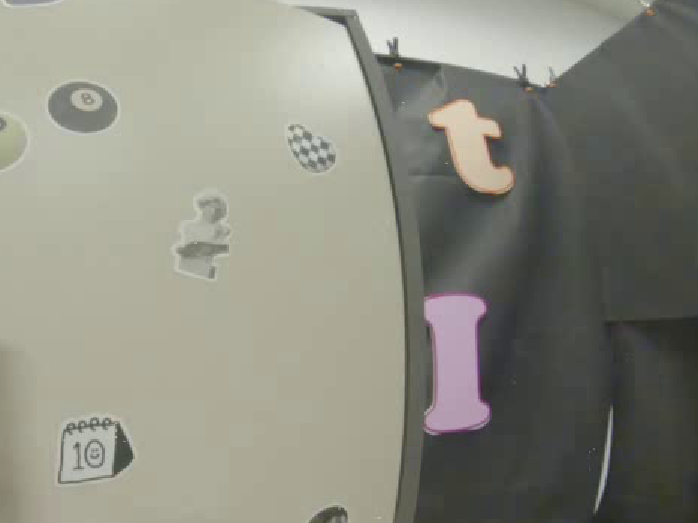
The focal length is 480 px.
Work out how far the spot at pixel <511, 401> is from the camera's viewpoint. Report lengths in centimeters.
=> 97.9
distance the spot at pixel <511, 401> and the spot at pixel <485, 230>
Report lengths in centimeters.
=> 41.2
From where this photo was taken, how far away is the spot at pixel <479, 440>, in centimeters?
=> 94.9
